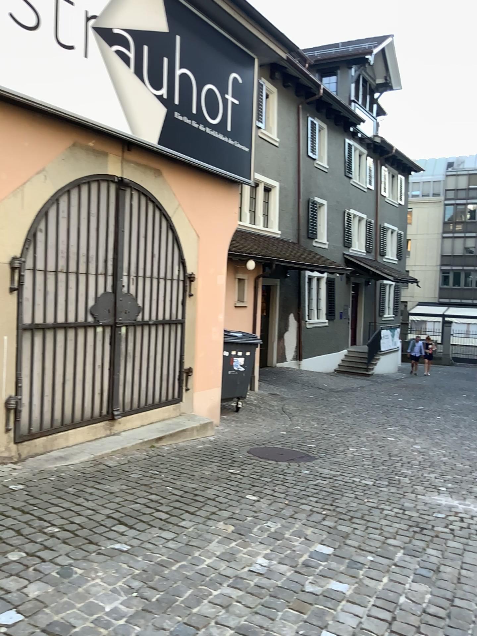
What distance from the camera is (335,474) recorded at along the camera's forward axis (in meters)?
4.89

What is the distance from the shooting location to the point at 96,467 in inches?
176

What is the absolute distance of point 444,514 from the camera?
4023 mm

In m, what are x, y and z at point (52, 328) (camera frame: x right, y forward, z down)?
(-1.69, 4.83, 0.15)

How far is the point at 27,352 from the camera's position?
4641 mm

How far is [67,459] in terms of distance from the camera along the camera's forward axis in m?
4.59

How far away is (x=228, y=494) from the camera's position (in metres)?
4.10

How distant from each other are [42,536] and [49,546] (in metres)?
0.14

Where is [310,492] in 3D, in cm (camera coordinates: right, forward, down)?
(60, 435, 149)

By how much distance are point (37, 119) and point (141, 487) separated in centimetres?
319

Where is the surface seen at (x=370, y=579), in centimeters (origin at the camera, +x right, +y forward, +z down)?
(73, 291, 147)

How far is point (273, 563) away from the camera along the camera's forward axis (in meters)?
2.97

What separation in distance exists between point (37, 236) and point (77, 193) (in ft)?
2.00

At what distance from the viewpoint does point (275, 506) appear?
3932 millimetres

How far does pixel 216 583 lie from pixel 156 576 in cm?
31

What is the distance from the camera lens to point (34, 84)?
425 cm
